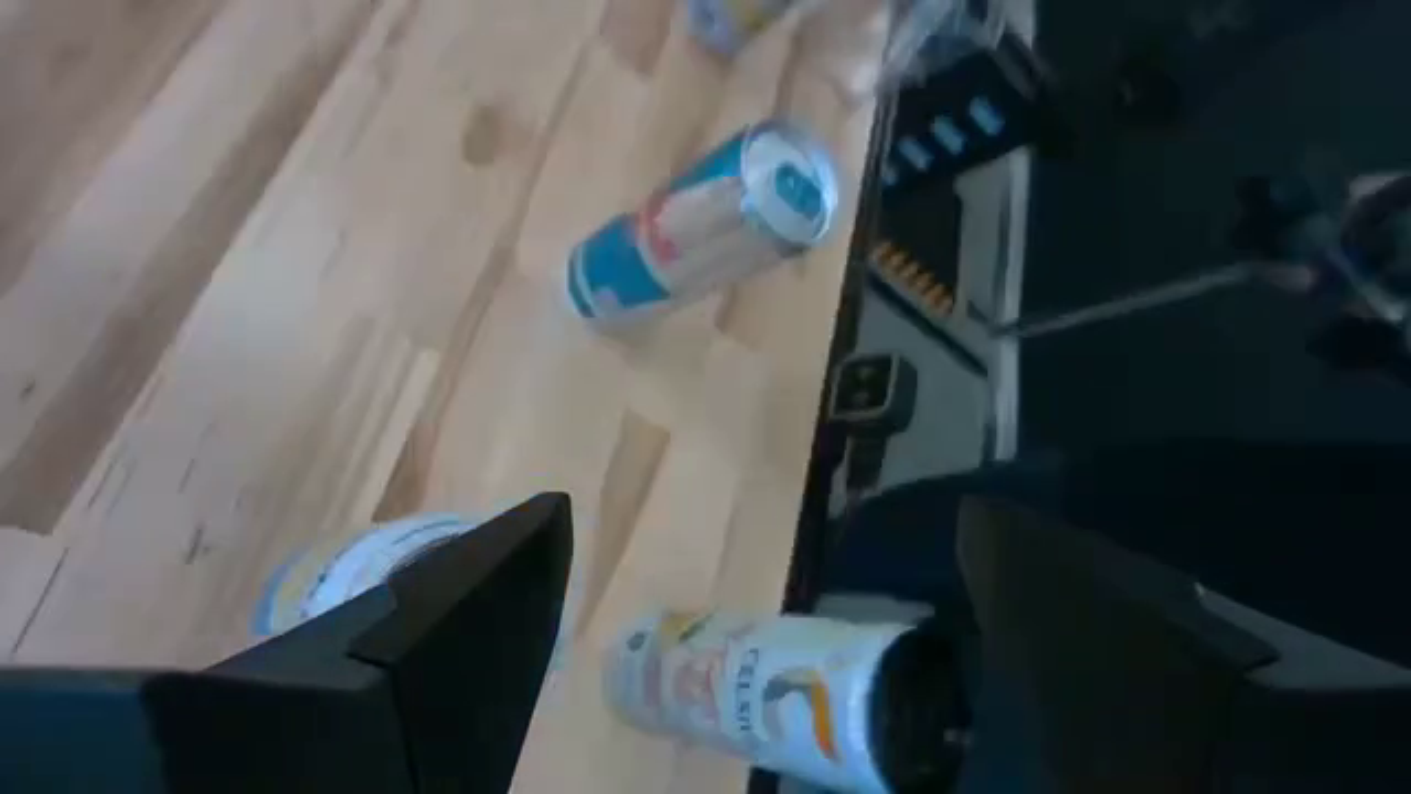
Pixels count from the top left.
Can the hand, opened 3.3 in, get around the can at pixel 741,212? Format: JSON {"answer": true}
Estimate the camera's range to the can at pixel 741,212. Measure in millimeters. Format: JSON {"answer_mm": 267}
